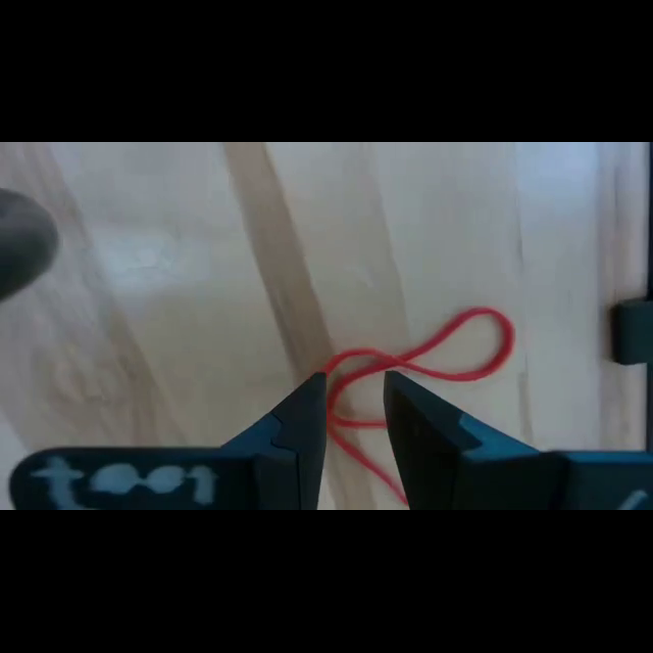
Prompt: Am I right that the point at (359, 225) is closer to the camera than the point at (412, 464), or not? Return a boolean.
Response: false

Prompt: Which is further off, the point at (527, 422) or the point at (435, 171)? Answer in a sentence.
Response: It's the point at (527, 422).

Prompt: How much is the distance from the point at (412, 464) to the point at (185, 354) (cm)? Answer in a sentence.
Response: It's about 7.6 centimetres.

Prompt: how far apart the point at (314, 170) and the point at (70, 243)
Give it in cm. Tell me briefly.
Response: Straight line: 7.4 centimetres.

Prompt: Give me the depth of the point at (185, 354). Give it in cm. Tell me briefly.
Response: Somewhere near 10.6 centimetres.

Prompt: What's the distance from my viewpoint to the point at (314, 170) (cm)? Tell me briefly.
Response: 9.9 centimetres or so.

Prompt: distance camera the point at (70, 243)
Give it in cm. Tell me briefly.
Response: 9.3 centimetres.

